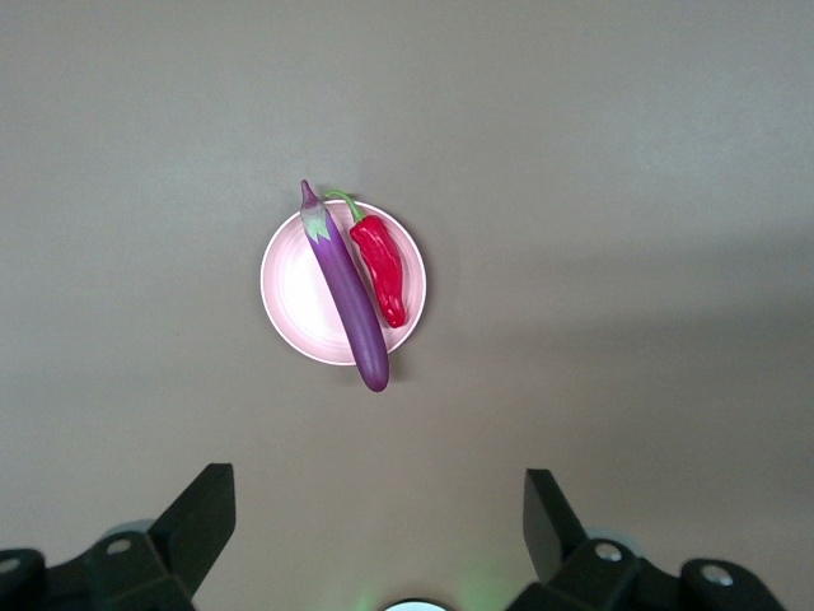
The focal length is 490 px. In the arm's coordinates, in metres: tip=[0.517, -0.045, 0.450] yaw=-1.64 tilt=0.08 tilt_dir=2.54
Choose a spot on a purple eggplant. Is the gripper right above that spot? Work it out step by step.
Purple eggplant: at (346, 290)
Where the gripper would land: (417, 306)
Offset right in the picture ≈ -0.077 m
Offset up in the picture ≈ 0.025 m
Picture right, in the arm's axes = (cos(yaw), sin(yaw)) = (cos(-1.64), sin(-1.64)) = (-0.069, -0.998)
Picture up, in the arm's axes = (-sin(yaw), cos(yaw)) = (0.998, -0.069)
Move = offset right · picture right + offset up · picture up = -0.077 · (-0.069, -0.998) + 0.025 · (0.998, -0.069) = (0.030, 0.075) m
New position = tip + move = (0.517, -0.045) + (0.030, 0.075) = (0.547, 0.030) m
Length of the move = √(0.030² + 0.075²) = 0.081 m
Lined up (within 0.02 m)? 0.081 ≥ 0.02, so no
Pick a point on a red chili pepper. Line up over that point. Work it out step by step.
Red chili pepper: at (380, 266)
Where the gripper would land: (417, 306)
Offset right in the picture ≈ -0.040 m
Offset up in the picture ≈ 0.050 m
Picture right, in the arm's axes = (cos(yaw), sin(yaw)) = (cos(-1.64), sin(-1.64)) = (-0.069, -0.998)
Picture up, in the arm's axes = (-sin(yaw), cos(yaw)) = (0.998, -0.069)
Move = offset right · picture right + offset up · picture up = -0.040 · (-0.069, -0.998) + 0.050 · (0.998, -0.069) = (0.053, 0.036) m
New position = tip + move = (0.517, -0.045) + (0.053, 0.036) = (0.570, -0.009) m
Length of the move = √(0.053² + 0.036²) = 0.064 m
Lined up before moving (within 0.02 m)? 0.064 ≥ 0.02, so no
